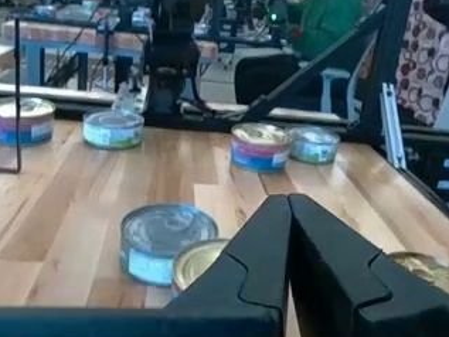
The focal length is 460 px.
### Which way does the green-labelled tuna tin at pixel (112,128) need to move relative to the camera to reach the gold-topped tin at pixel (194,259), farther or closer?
Closer

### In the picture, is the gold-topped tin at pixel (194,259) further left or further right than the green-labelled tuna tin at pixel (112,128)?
Right

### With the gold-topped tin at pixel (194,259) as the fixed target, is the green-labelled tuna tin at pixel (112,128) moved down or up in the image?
Down

